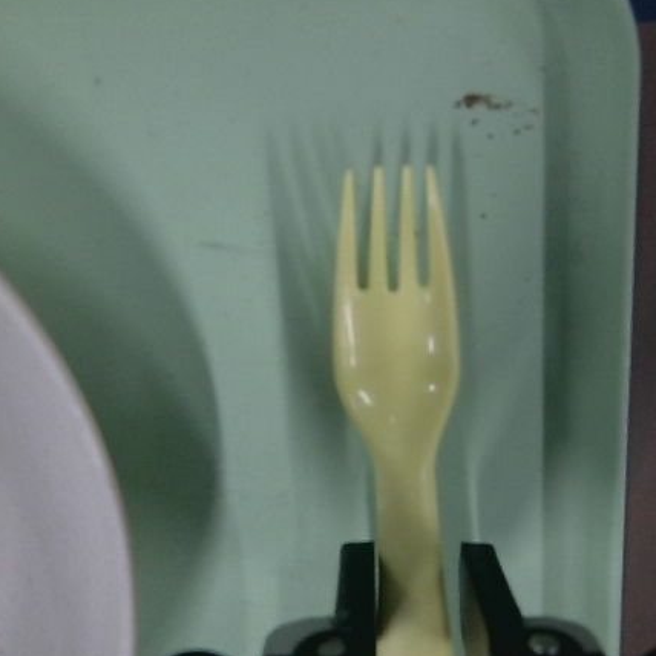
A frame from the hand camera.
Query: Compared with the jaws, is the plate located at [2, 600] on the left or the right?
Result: left
